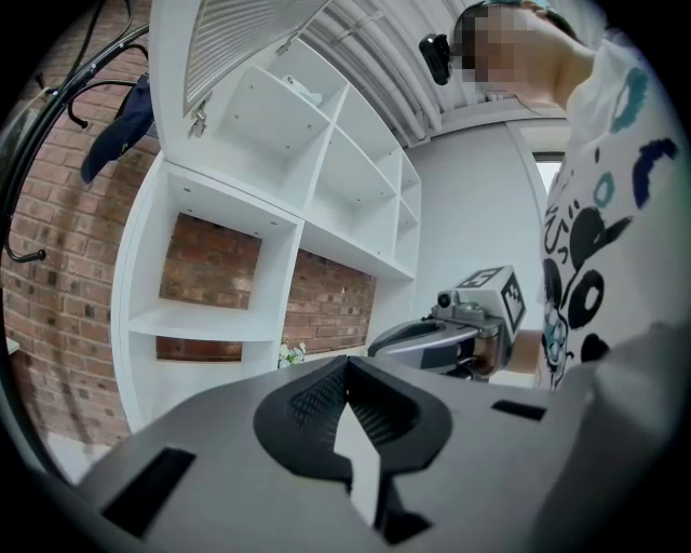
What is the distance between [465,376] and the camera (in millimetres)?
139

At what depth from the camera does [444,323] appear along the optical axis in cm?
16.7

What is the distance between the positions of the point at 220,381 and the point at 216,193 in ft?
1.688

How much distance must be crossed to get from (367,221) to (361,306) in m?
0.516

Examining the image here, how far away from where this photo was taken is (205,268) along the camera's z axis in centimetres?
42.2

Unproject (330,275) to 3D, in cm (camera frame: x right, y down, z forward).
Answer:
(-7.2, -0.2, 80.9)

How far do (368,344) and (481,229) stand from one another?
105.3cm

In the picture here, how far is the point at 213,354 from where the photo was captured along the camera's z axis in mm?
420

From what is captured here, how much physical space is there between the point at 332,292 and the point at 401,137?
5.407 ft

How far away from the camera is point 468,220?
0.950 meters

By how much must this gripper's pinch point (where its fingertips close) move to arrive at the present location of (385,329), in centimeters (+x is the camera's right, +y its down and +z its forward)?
(22.6, 25.6, 79.4)

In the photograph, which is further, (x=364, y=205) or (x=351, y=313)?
(x=351, y=313)

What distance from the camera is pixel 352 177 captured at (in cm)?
60.5

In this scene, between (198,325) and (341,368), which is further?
(198,325)

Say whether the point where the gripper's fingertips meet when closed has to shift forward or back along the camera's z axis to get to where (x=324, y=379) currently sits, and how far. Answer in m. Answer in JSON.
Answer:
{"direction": "back", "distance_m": 0.029}

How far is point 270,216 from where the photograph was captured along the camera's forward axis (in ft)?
1.002

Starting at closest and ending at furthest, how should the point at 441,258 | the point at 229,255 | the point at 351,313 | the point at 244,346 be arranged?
the point at 244,346
the point at 229,255
the point at 351,313
the point at 441,258

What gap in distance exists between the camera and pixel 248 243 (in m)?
0.518

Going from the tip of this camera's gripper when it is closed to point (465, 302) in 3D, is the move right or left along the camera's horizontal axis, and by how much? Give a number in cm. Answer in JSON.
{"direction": "right", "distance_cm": 13.3}

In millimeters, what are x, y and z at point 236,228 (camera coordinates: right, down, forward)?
(-309, -137, 408)

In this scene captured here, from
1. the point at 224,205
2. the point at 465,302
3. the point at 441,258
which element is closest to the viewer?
the point at 465,302

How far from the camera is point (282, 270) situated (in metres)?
0.329

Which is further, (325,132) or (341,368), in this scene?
(325,132)

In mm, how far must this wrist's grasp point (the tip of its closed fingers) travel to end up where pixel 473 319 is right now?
130

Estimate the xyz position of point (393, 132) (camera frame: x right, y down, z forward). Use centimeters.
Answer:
(47.0, -140.7, 125.6)

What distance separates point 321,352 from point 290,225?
648 millimetres

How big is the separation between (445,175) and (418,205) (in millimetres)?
591
